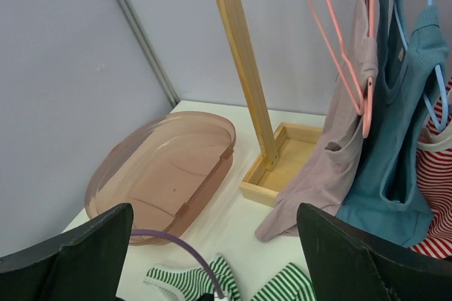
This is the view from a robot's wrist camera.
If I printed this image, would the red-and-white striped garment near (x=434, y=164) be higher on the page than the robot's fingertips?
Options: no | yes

yes

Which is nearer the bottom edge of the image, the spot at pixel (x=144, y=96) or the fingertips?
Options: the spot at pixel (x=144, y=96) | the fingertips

the fingertips

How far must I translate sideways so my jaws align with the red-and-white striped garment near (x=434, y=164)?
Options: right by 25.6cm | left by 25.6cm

right by 25.6cm

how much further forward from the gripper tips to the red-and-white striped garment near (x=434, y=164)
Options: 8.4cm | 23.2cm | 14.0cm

14.0cm

